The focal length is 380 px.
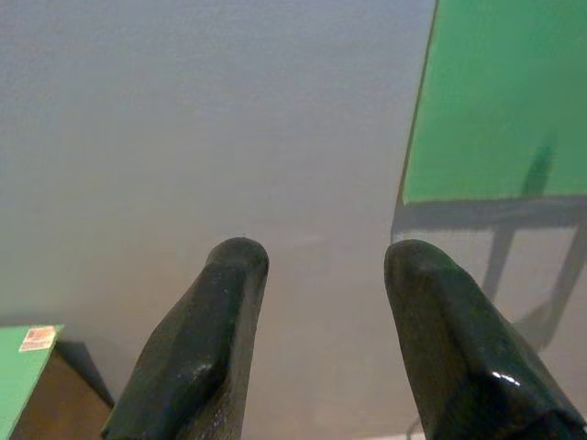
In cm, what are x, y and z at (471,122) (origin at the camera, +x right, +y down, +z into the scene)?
(12.7, -7.0, 26.9)

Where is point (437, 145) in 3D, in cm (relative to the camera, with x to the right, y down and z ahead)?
(10.7, -5.6, 28.2)

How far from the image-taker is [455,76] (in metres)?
0.249

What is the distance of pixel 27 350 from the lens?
0.325 m

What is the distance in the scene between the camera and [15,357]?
12.64 inches

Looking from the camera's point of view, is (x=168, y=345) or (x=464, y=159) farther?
(x=464, y=159)

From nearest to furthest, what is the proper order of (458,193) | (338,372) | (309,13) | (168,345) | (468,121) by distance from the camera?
(168,345), (309,13), (468,121), (458,193), (338,372)

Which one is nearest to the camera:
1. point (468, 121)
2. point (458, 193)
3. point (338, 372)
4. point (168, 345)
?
point (168, 345)

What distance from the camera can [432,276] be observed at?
0.073 metres

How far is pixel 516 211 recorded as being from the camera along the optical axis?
33.8 centimetres

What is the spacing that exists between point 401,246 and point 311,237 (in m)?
0.250

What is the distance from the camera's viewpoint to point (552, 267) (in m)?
0.393

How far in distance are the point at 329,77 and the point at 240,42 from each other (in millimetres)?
63

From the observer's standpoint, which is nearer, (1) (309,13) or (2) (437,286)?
(2) (437,286)

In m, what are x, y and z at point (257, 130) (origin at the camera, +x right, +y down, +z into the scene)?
(-0.029, -0.065, 0.275)

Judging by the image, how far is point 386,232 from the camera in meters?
0.346

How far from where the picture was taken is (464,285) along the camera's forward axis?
6.9cm

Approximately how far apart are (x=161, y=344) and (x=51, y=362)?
14.10 inches

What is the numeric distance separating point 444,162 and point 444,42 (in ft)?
0.297

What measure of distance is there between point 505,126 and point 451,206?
8.3cm

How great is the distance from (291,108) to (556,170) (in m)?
0.220

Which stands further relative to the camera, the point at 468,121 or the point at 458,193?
the point at 458,193

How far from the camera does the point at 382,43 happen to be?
0.241 m
